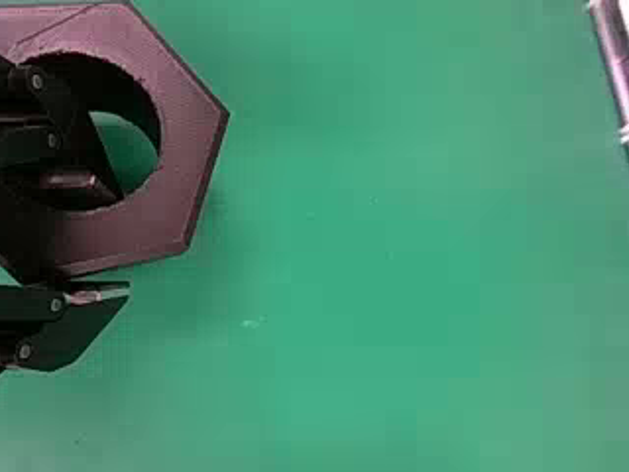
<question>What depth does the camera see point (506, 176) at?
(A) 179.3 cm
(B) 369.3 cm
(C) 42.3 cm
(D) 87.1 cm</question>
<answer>C</answer>
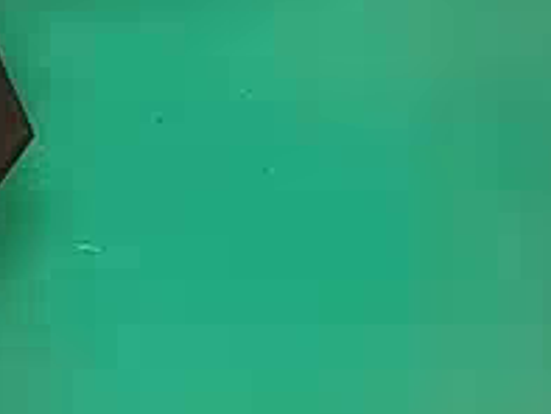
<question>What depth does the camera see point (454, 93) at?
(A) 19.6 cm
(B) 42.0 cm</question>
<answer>B</answer>
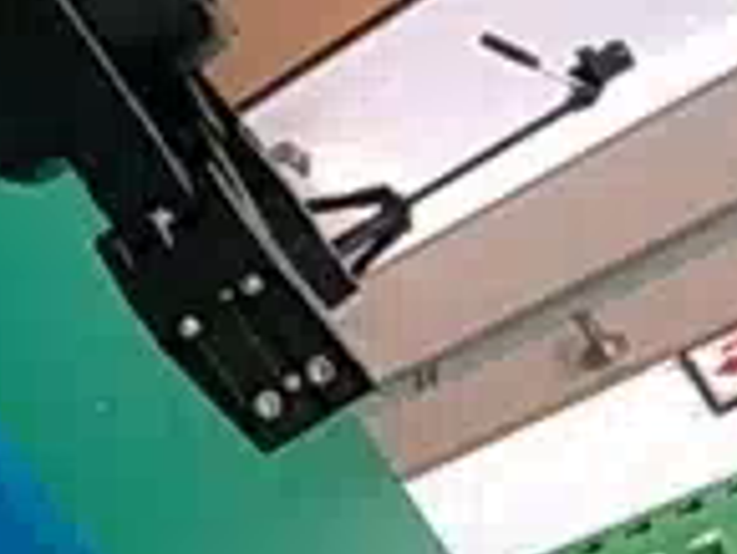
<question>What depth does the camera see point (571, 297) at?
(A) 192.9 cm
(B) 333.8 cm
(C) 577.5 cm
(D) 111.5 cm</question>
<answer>A</answer>
